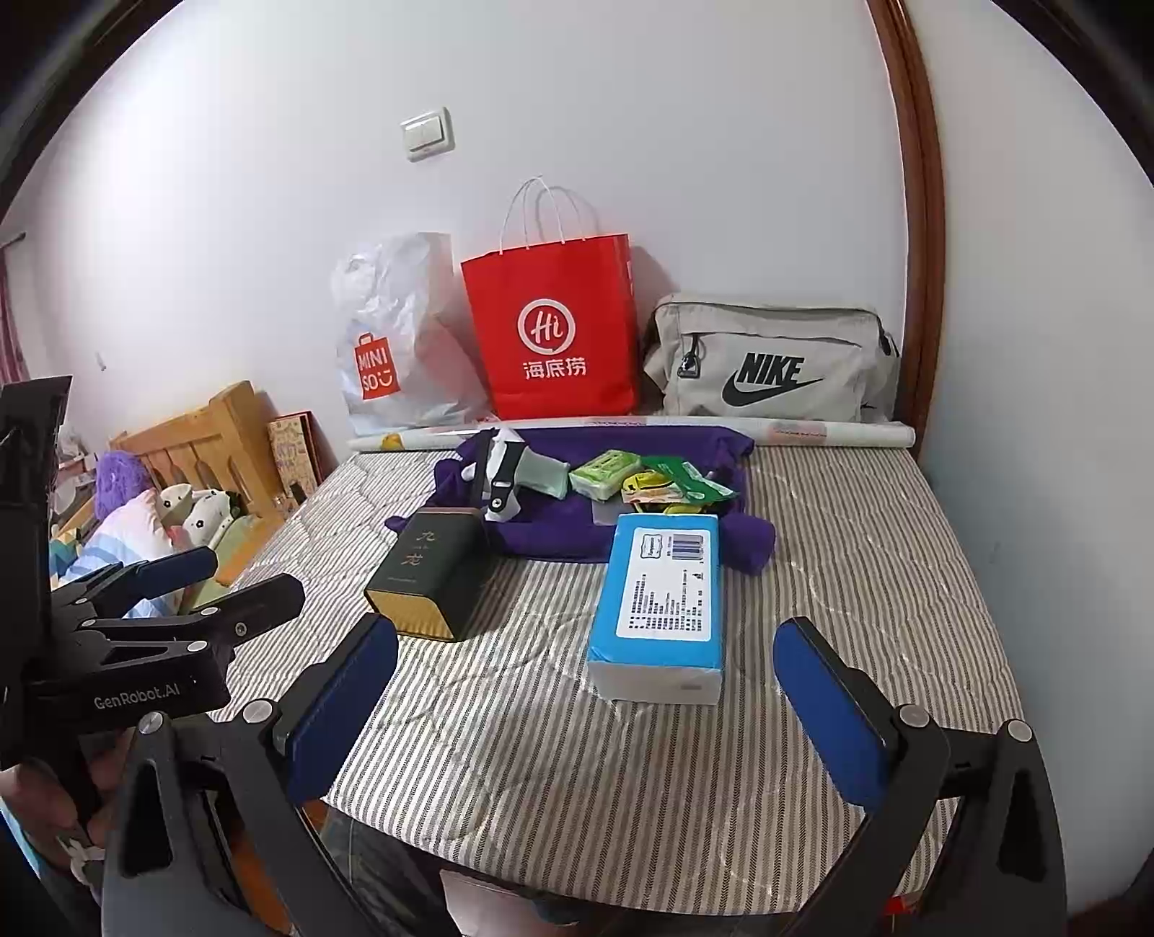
Is the breadth of the blue tissue pack smaller than 170mm?
yep
